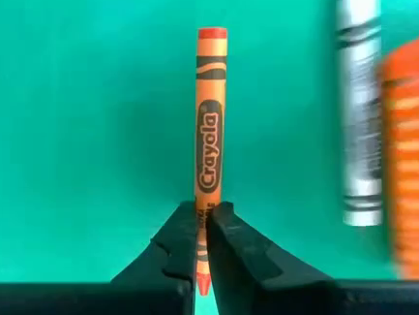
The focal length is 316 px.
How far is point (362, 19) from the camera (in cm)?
10.3
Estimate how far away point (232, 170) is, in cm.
11.6
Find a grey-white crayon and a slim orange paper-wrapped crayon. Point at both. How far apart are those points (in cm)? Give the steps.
Grey-white crayon: at (356, 110), depth ≈ 10.8 cm
Slim orange paper-wrapped crayon: at (208, 139), depth ≈ 9.5 cm
Difference across the image ≈ 5.4 cm
Depth difference = 10.8 - 9.5 = 1.3 cm
Straight-line distance = √(difference across the image² + depth difference²) = √(5.4² + 1.3²) = 5.6 cm
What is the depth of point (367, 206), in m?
0.118
